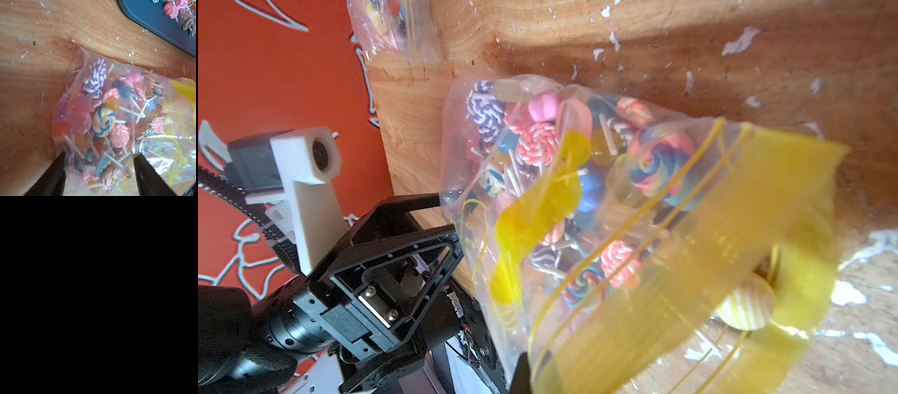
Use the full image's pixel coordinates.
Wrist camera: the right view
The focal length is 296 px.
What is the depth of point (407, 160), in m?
0.47
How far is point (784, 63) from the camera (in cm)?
9.8
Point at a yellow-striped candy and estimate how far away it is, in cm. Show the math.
Location: (748, 302)
Edges: (731, 326), (770, 287)
Apparent span = √((770 - 731)² + (326 - 287)²) = 55 px
Real span ≈ 1.9 cm
Distance = focal length · real span / apparent span = 296 · 1.9 / 55 = 10.2 cm
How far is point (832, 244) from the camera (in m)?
0.10
